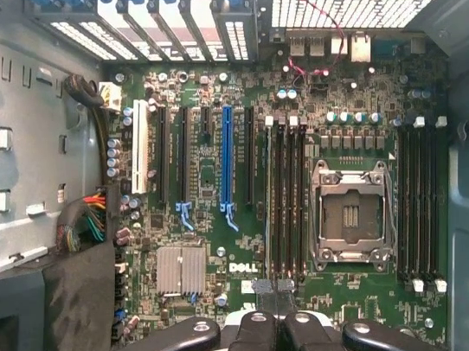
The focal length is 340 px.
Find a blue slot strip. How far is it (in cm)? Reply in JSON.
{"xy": [226, 201], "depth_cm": 31.8}
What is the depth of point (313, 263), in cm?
32.3
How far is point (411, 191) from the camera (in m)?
0.321
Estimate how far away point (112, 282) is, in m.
0.298
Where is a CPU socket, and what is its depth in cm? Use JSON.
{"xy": [353, 230], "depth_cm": 32.1}
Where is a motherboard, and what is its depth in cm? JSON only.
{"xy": [256, 172], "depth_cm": 32.7}
